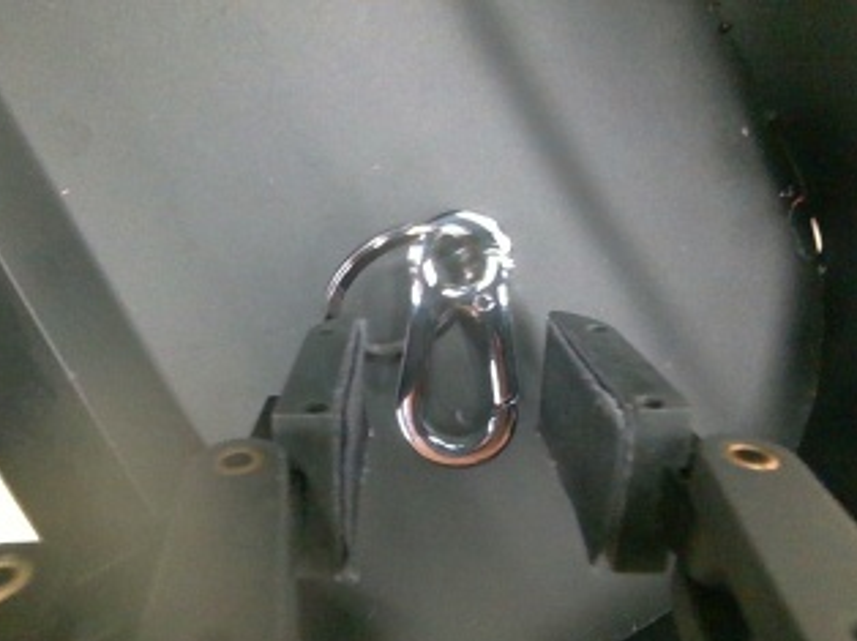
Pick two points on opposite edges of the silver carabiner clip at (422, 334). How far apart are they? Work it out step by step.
Real span ≈ 4.7 cm
Edges: (417, 226), (428, 457)
Apparent span = √((428 - 417)² + (457 - 226)²) = 231 px
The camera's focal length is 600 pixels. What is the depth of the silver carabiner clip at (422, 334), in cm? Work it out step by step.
Distance from the camera = focal length × real span / apparent span = 600 × 4.7 / 231 = 12.2 cm
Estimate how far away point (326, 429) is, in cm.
7.1
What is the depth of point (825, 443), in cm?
11.6
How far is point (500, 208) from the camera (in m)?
0.121
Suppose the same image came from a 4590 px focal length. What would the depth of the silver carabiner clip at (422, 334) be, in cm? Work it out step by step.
Distance from the camera = focal length × real span / apparent span = 4590 × 4.7 / 231 = 93.4 cm
